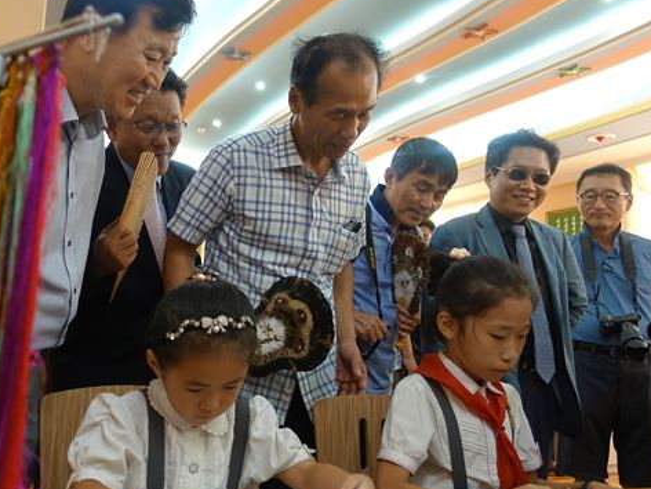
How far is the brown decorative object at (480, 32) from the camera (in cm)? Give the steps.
Endpoints: (463, 37), (496, 28)
Physical span ≈ 30.1 cm
Span in pixels = √((496 − 463)² + (37 − 28)²) = 34 px
Focal length ≈ 610 px
Depth = focal length × physical span ÷ span in pixels = 610 × 30.1 ÷ 34 = 540.0 cm
